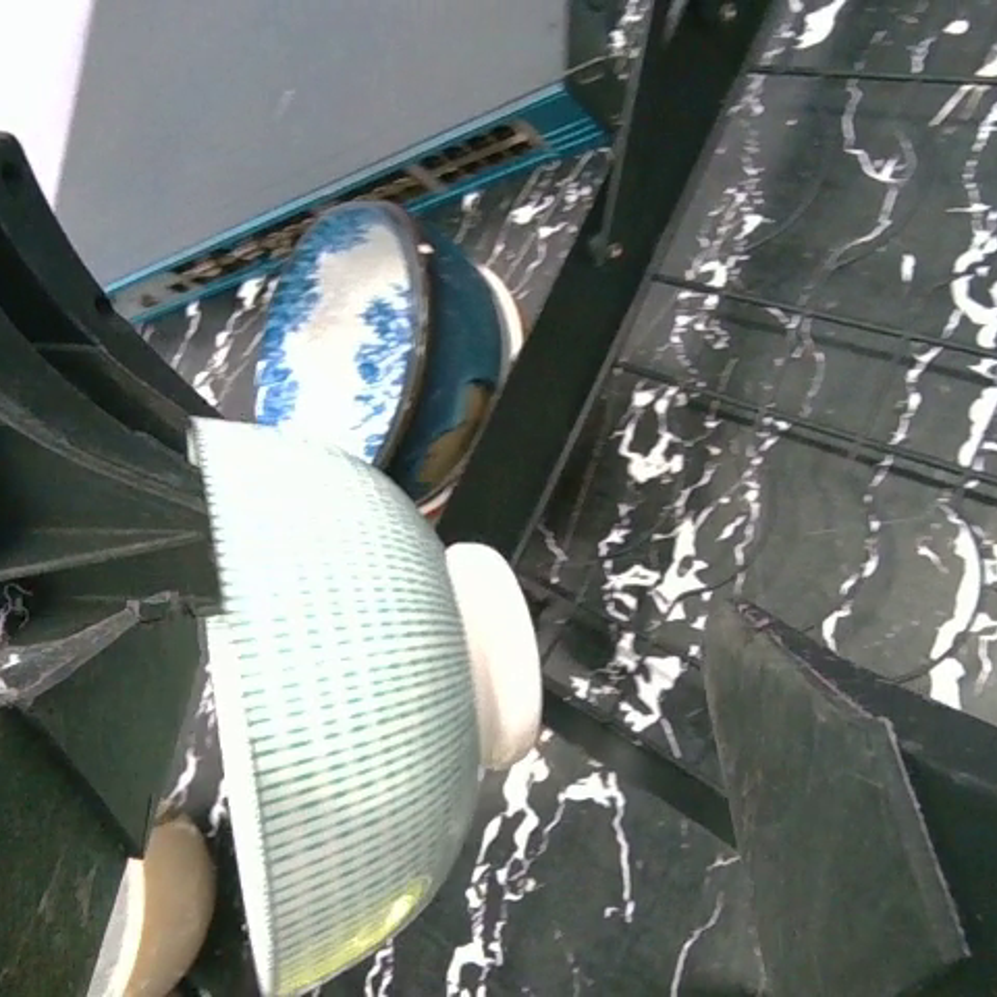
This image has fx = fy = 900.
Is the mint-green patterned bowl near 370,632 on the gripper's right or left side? Left
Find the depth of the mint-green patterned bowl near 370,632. Around 14.0 cm
